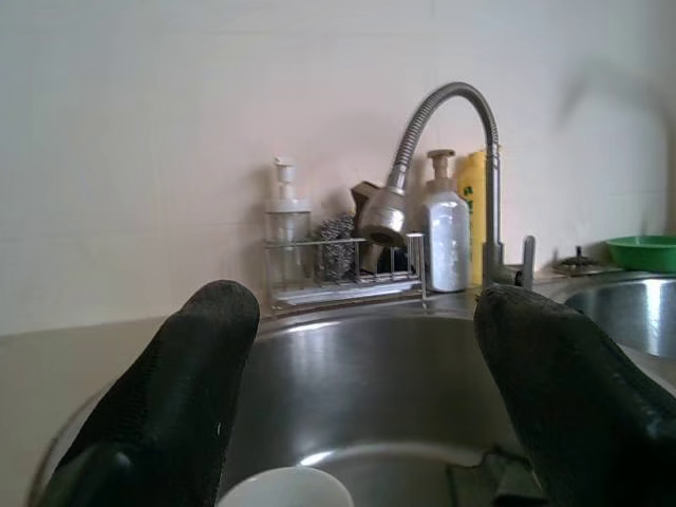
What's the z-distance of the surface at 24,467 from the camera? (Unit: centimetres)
23.4 cm.
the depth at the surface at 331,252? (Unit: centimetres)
51.4 cm.
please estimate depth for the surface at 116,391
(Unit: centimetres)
6.3 cm.
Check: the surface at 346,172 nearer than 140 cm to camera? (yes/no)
Yes.
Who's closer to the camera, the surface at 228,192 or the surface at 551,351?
The surface at 551,351.
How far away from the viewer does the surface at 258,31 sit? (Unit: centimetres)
53.0 cm.
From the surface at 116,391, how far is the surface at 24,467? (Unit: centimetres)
24.0 cm.
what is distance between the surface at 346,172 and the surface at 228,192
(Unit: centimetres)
15.5 cm.
